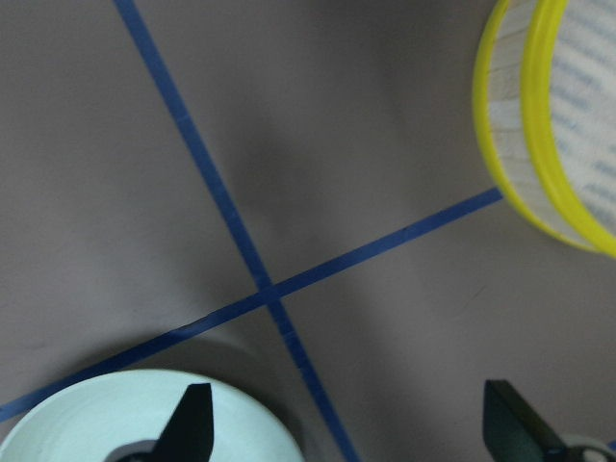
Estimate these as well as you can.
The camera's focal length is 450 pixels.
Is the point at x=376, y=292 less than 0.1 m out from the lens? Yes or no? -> no
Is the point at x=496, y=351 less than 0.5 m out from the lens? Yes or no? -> yes
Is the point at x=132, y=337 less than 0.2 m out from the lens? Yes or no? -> no
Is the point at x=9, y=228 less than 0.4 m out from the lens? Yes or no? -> yes
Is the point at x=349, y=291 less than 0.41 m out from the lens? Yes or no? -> yes
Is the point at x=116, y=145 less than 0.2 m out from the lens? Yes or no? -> no
